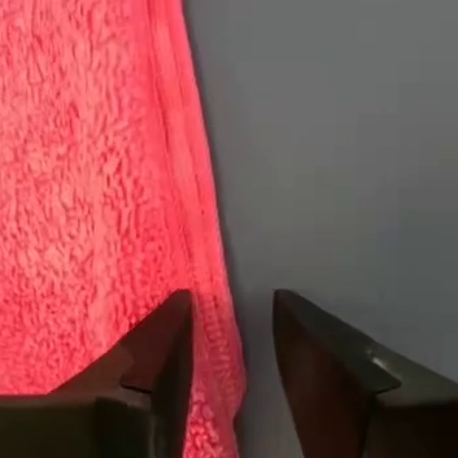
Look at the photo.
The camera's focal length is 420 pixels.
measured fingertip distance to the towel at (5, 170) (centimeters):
7.4
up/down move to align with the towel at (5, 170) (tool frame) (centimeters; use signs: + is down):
-3.2
